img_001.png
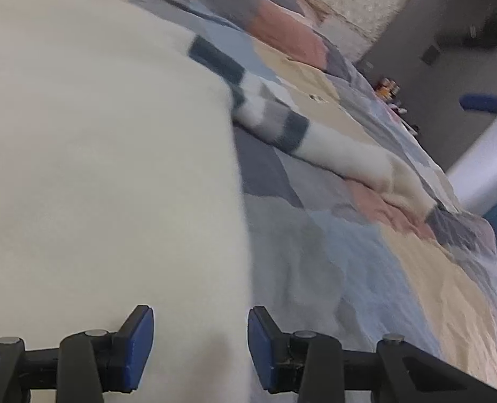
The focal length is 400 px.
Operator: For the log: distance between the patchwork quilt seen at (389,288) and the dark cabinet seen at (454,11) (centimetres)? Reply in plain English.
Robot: A string stretched from the patchwork quilt seen at (389,288) to the dark cabinet seen at (454,11) would measure 171.7 cm.
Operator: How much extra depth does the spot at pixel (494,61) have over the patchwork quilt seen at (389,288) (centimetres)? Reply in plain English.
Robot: Relative to the camera, the spot at pixel (494,61) is deeper than the patchwork quilt seen at (389,288) by 108.8 cm.
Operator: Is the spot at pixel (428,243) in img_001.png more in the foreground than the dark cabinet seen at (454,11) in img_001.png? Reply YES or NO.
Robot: YES
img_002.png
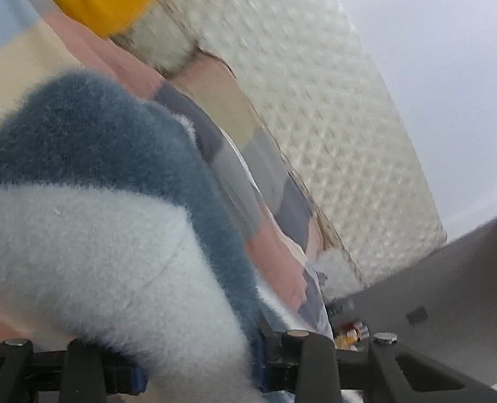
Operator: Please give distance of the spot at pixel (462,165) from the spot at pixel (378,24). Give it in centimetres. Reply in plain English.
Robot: A string stretched from the spot at pixel (462,165) to the spot at pixel (378,24) would measure 60.1 cm.
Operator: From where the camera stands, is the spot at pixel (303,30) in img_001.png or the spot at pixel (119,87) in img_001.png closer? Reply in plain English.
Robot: Between the spot at pixel (303,30) in img_001.png and the spot at pixel (119,87) in img_001.png, the one that comes first in depth is the spot at pixel (119,87) in img_001.png.
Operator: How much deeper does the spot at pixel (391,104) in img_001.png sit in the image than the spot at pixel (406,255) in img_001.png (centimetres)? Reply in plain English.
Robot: Along the depth axis, the spot at pixel (391,104) in img_001.png lies beyond the spot at pixel (406,255) in img_001.png by 128.6 cm.
